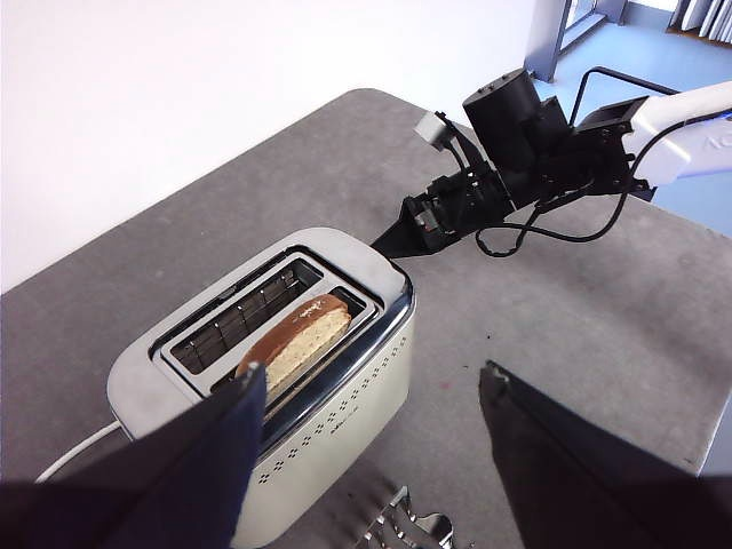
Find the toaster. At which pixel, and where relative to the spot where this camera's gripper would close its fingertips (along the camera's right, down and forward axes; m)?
(333, 400), offset (-0.032, 0.070, 0.269)

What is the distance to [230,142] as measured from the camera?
88.5 centimetres

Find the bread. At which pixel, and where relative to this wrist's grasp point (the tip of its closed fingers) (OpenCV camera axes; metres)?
(300, 334), offset (-0.054, 0.016, 0.242)

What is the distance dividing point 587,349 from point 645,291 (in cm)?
13.7

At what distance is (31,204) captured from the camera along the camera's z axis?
670 mm

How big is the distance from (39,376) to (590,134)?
25.54 inches

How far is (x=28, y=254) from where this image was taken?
0.70 metres

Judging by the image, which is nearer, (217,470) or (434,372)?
(217,470)

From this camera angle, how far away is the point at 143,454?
0.09 m

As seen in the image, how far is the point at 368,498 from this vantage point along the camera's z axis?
0.52 m

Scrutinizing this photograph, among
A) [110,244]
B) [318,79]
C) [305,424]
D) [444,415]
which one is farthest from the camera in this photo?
[318,79]

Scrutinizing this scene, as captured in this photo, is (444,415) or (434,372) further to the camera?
(434,372)

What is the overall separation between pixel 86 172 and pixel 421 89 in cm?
84.6

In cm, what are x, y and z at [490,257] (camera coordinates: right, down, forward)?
(16.5, -2.5, 74.1)

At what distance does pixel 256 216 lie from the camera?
79.4 centimetres

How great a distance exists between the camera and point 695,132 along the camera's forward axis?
1.352 ft

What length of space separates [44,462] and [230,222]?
0.39m

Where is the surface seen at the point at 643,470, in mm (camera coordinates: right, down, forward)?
(41, 30, 79)

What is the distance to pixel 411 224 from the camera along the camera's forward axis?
575 mm
